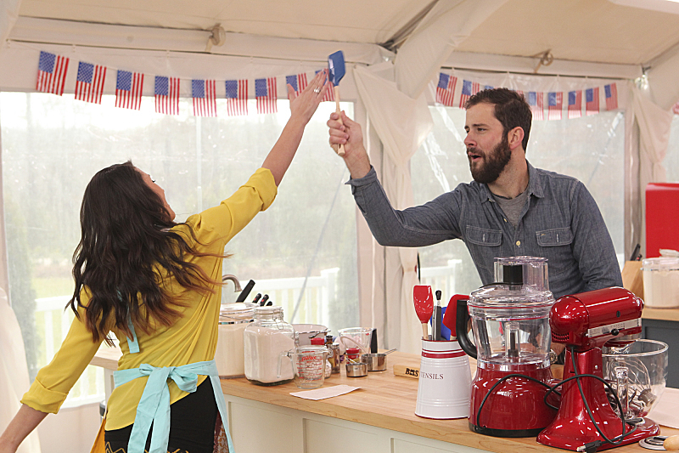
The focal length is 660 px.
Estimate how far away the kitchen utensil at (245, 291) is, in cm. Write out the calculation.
Edge pixels: (253, 279), (238, 302)
Physical size ≈ 10.7 cm
Size in the image = √((253 − 238)² + (302 − 279)²) = 27 px
Depth = focal length × physical size ÷ size in the image = 660 × 10.7 ÷ 27 = 261.6 cm
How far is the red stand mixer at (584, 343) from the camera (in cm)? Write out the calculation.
Edge pixels: (599, 289), (600, 450)
Physical size ≈ 36.2 cm
Size in the image = √((600 − 599)² + (450 − 289)²) = 161 px
Depth = focal length × physical size ÷ size in the image = 660 × 36.2 ÷ 161 = 148.4 cm
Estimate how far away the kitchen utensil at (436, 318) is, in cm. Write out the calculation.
Edge pixels: (438, 290), (436, 340)
Physical size ≈ 13.4 cm
Size in the image = √((438 − 436)² + (340 − 290)²) = 50 px
Depth = focal length × physical size ÷ size in the image = 660 × 13.4 ÷ 50 = 176.9 cm
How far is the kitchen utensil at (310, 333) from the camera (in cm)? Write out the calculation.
Edge pixels: (294, 329), (330, 329)
Physical size ≈ 12.8 cm
Size in the image = 330 − 294 = 36 px
Depth = focal length × physical size ÷ size in the image = 660 × 12.8 ÷ 36 = 234.7 cm
